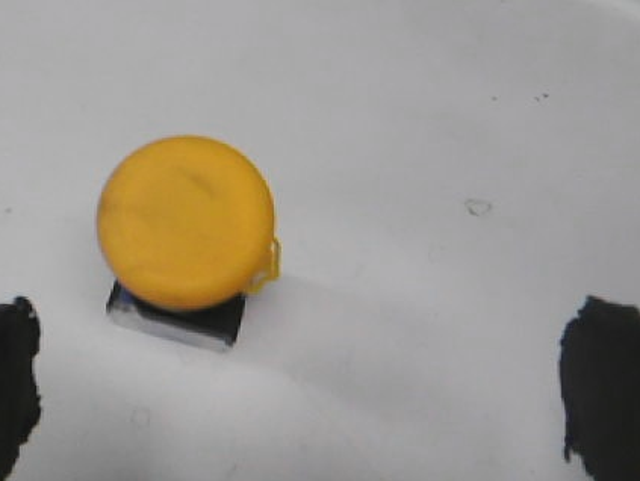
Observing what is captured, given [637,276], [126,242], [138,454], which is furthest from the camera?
[637,276]

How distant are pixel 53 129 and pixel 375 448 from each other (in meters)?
0.14

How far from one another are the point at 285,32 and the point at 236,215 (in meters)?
0.12

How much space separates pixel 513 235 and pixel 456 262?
23 millimetres

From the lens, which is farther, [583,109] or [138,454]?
[583,109]

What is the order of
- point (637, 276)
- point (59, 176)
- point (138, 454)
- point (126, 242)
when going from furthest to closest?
point (637, 276)
point (59, 176)
point (138, 454)
point (126, 242)

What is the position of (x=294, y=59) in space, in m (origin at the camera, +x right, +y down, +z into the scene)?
(-0.009, -0.064, 0.259)

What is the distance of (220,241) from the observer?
6.24 inches

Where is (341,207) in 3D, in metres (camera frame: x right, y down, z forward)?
(0.007, -0.011, 0.244)

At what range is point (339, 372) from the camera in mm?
228

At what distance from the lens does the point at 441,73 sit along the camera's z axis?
0.27 meters

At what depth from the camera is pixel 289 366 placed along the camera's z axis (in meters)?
0.23

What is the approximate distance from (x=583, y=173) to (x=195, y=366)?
0.15 meters

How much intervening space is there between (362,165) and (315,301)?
0.164ft

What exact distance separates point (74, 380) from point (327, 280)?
0.262 feet

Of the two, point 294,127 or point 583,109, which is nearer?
point 294,127

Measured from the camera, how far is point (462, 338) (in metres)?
0.24

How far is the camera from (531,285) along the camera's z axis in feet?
0.81

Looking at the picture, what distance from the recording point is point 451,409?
0.23 meters

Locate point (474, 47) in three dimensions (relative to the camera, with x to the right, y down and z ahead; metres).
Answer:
(0.057, -0.072, 0.273)

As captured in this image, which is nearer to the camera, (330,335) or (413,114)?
(330,335)

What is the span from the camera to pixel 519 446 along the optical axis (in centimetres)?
23.0

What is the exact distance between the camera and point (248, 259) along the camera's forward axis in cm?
15.9
